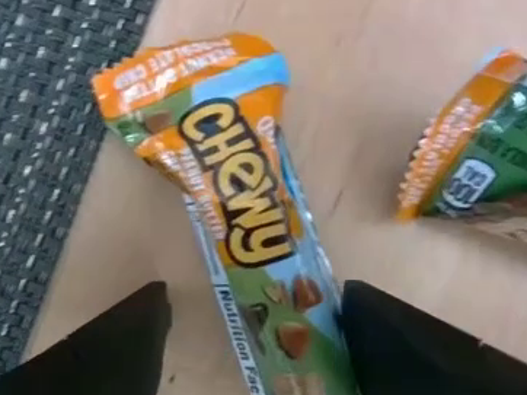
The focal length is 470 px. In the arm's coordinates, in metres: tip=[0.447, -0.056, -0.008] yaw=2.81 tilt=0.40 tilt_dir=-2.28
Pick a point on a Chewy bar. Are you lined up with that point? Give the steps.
Chewy bar: pixel (229, 216)
Where the gripper would land: (240, 302)
Error right in the image: about -0.008 m
Error up in the image: about 0.020 m
Image right, in the arm's axes = (cos(yaw), sin(yaw)) = (cos(2.81), sin(2.81)) = (-0.946, 0.326)
Image up, in the arm's axes = (-sin(yaw), cos(yaw)) = (-0.326, -0.946)
Move = error right * image right + error up * image up = -0.008 * (-0.946, 0.326) + 0.020 * (-0.326, -0.946) = (0.001, -0.022) m
Target = tip + move = (0.447, -0.056) + (0.001, -0.022) = (0.448, -0.078) m
Length of the move = sqrt(0.001^2 + (-0.022)^2) = 0.022 m
Lined up (within 0.02 m)? 0.022 >= 0.02, so no
